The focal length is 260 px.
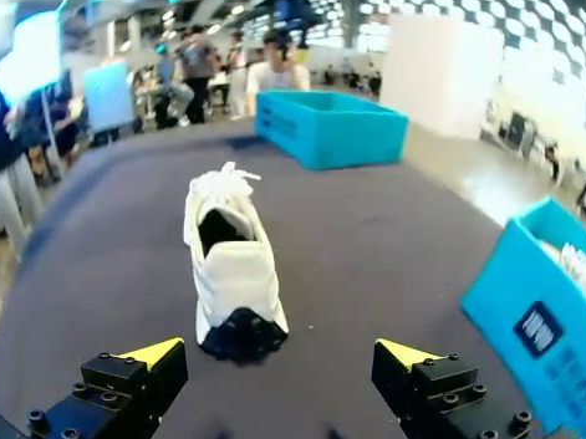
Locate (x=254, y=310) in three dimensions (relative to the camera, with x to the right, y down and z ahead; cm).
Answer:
(-2.9, 6.9, 19.0)

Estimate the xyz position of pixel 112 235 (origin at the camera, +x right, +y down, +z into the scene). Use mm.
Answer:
(-297, 19, 359)

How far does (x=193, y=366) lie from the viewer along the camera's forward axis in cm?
20.7

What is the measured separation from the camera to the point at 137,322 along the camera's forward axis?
23.7cm

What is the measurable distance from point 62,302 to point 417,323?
0.457 meters

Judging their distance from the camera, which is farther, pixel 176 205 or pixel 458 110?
pixel 458 110

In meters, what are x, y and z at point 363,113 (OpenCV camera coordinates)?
(0.163, -0.245, 0.553)

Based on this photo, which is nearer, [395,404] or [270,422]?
[395,404]

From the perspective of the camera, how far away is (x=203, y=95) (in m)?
3.203

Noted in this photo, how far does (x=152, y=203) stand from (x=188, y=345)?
12.34 inches

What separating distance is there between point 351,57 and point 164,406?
24.300 feet

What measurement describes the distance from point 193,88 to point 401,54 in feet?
13.814

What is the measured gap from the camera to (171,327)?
0.786 feet

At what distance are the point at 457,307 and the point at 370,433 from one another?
0.205 metres

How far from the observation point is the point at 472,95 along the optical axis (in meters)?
3.994

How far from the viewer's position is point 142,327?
0.764 ft

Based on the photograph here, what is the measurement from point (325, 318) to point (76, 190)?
2.132ft

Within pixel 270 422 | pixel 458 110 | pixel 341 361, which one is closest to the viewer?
pixel 270 422

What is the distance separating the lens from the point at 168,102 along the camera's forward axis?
317.3 cm

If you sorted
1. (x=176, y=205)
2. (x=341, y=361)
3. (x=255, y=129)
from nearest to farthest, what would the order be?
(x=341, y=361), (x=176, y=205), (x=255, y=129)

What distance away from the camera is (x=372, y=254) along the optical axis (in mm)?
363

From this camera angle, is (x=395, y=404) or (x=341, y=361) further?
(x=341, y=361)

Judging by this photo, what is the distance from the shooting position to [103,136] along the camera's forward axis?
2.710 m
